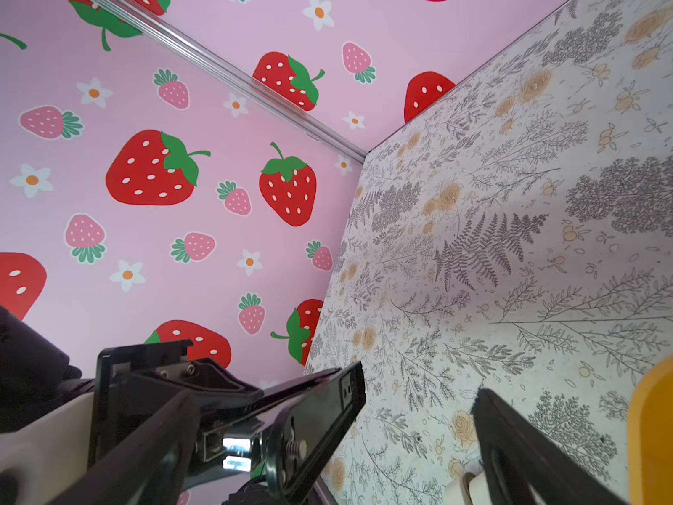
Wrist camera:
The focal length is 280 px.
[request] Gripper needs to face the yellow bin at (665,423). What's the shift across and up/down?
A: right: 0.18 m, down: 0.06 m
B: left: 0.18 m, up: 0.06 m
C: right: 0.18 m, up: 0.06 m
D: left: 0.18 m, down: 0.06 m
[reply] A
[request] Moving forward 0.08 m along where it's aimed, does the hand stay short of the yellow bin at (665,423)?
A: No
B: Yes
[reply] A
